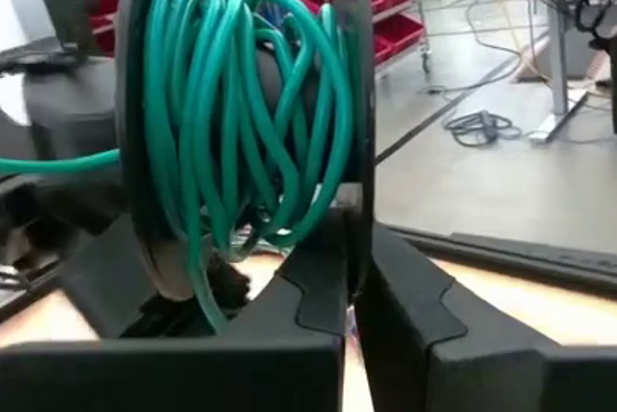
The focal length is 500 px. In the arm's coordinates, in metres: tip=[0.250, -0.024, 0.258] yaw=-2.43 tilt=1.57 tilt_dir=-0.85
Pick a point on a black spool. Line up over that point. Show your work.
Black spool: pixel (356, 52)
Where the gripper would land: (350, 232)
Offset right in the picture ≈ 0.010 m
Offset up in the picture ≈ -0.010 m, ignoring height (the point only appears above the landing spot because of the viewpoint)
Picture right, in the arm's axes = (cos(yaw), sin(yaw)) = (cos(-2.43), sin(-2.43)) = (-0.757, -0.653)
Picture up, in the arm's axes = (-sin(yaw), cos(yaw)) = (0.653, -0.757)
Move = offset right × picture right + offset up × picture up = 0.010 × (-0.757, -0.653) + (-0.010) × (0.653, -0.757) = (-0.014, 0.001) m
New position = tip + move = (0.250, -0.024) + (-0.014, 0.001) = (0.236, -0.023) m
Length of the move = √((-0.014)² + 0.001²) = 0.014 m
Lined up before the move (within 0.02 m)? 0.014 < 0.02, so yes
